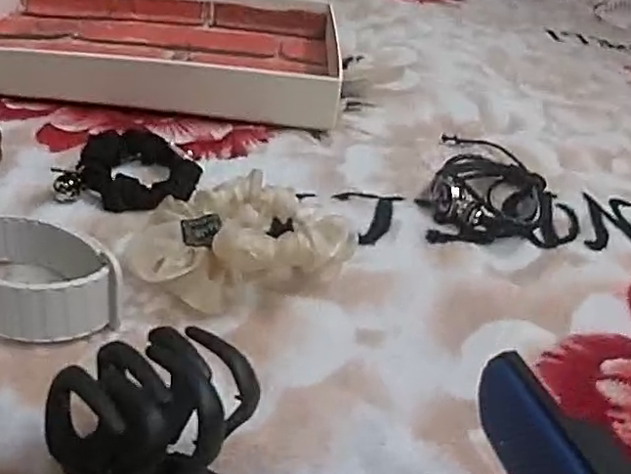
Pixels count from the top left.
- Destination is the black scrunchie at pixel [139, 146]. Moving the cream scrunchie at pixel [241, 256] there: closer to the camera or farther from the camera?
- farther
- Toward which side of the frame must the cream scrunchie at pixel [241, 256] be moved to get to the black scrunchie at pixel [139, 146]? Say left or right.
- left
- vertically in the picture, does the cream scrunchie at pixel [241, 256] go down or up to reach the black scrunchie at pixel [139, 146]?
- up
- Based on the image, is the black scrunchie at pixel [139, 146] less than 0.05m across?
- no
